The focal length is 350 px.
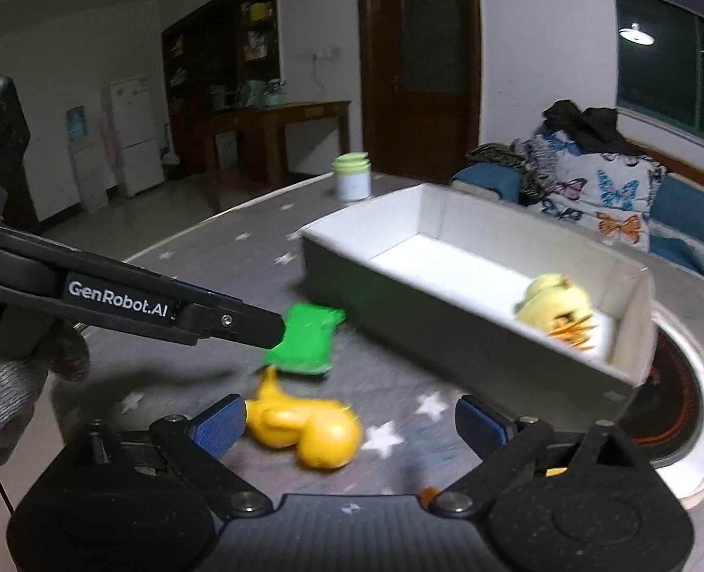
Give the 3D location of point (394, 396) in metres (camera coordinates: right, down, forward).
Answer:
(0.030, 0.076, 0.235)

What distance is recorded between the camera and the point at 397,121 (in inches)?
93.99

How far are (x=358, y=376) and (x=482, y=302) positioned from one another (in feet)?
0.480

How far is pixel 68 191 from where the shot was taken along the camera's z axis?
3.053 metres

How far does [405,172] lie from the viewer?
8.227 ft

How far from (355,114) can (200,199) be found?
1.659 metres

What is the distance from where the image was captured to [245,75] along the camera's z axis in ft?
9.344

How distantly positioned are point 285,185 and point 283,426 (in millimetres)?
2984

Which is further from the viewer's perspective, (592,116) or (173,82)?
(173,82)

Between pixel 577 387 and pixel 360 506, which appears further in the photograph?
pixel 577 387

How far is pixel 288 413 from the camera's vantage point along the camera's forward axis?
18.1cm

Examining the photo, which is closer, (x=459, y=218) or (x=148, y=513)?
(x=148, y=513)

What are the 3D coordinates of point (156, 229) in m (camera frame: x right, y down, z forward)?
(-1.555, -0.473, 2.485)

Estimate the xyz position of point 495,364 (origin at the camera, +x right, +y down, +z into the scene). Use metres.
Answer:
(0.091, 0.048, 0.204)

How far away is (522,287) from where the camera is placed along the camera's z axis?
0.340m

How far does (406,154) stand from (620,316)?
2361 mm

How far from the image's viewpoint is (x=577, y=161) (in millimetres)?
1280

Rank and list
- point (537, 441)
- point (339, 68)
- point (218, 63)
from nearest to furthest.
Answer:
point (537, 441), point (339, 68), point (218, 63)

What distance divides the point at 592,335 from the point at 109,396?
17.11 inches

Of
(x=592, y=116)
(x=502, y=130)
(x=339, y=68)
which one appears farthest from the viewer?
(x=339, y=68)

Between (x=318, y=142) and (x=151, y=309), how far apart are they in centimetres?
282.0

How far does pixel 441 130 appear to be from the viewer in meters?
2.168

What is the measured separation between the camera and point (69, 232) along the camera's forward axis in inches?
111.32
